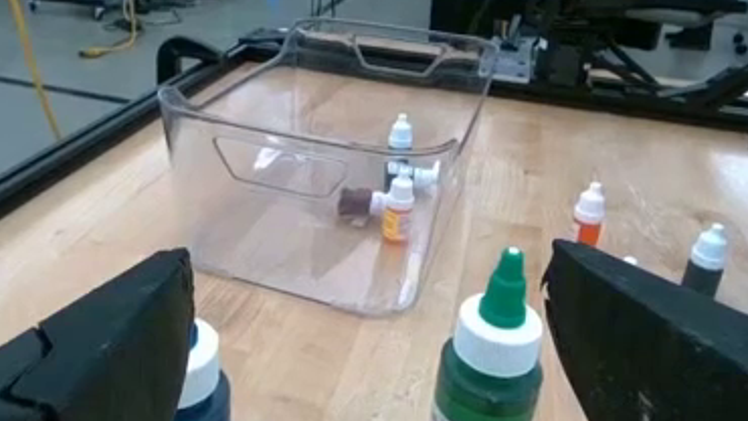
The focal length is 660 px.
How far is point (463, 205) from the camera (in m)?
0.499
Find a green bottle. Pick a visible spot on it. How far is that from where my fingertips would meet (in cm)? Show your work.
Where the fingertips would meet: at (365, 261), depth: about 11.0 cm
Green bottle: at (486, 381), depth: about 21.1 cm
Ahead = object depth - fingertip depth = 21.1 - 11.0 = 10.1 cm
Right of the fingertips: about 4.9 cm
Down from the fingertips: about 5.7 cm
Distance = sqrt(ahead^2 + right^2 + down^2) = sqrt(10.1^2 + 4.9^2 + 5.7^2) = 12.6 cm
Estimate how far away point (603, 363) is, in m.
0.088
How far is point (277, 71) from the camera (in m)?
0.584
